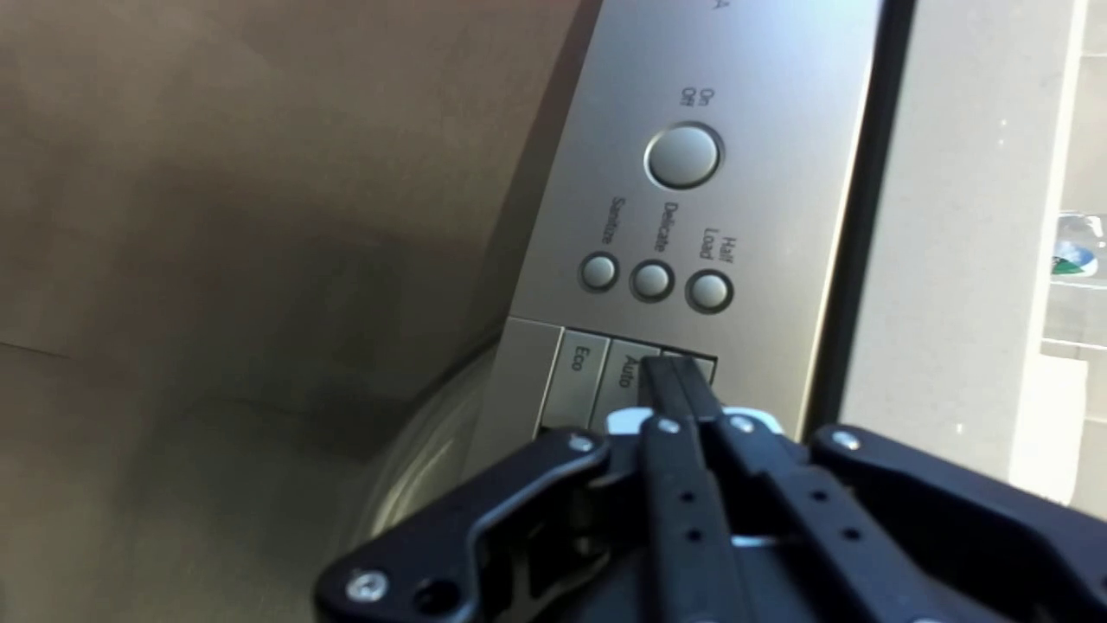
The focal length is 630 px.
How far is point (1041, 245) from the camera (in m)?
0.158
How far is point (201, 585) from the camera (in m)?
0.743
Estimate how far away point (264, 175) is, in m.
0.810
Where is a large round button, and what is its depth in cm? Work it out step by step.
Position in the image: (681, 158)
Opposite edges: (648, 157), (718, 157)
Size in pixels = 718 - 648 = 70 px
Real size ≈ 2.1 cm
Distance from the camera = focal length × real size / size in pixels = 630 × 2.1 / 70 = 18.9 cm
